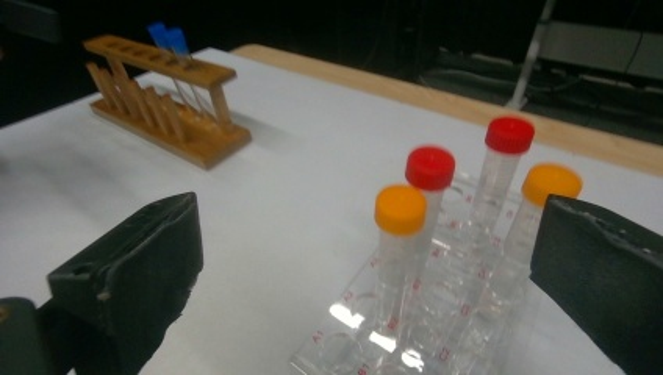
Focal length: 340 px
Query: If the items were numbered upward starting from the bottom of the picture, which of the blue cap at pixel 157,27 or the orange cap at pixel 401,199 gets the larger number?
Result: the blue cap
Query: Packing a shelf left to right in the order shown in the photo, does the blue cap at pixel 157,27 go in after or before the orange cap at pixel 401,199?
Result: before
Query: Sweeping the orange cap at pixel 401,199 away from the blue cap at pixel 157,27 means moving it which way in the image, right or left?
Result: right
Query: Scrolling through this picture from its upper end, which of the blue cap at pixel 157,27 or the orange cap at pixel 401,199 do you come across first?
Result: the blue cap
